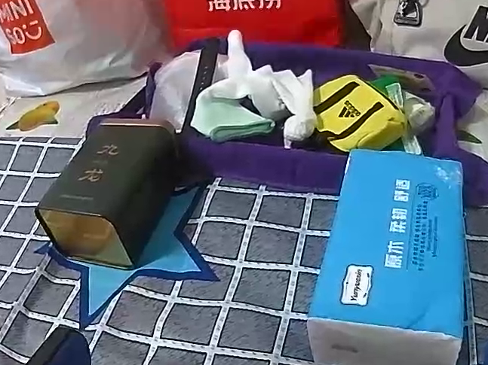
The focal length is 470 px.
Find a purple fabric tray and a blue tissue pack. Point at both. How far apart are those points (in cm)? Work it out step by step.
Purple fabric tray: pixel (255, 160), depth ≈ 39.9 cm
Blue tissue pack: pixel (389, 310), depth ≈ 24.5 cm
Gap in the image plane ≈ 12.6 cm
Depth gap = 39.9 − 24.5 = 15.4 cm
Total distance = √(gap in the image plane² + depth gap²) = √(12.6² + 15.4²) = 19.9 cm
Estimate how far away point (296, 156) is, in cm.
38.4
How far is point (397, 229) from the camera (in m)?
0.284
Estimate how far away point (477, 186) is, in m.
0.376
